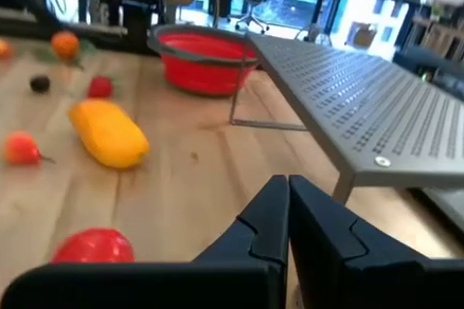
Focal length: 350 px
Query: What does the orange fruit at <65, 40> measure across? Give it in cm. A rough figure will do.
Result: about 4 centimetres
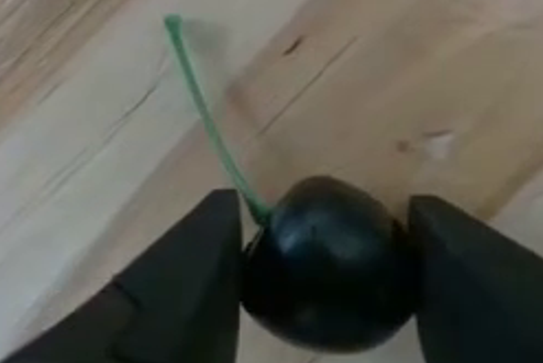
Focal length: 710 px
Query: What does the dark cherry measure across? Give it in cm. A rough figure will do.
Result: about 2 centimetres
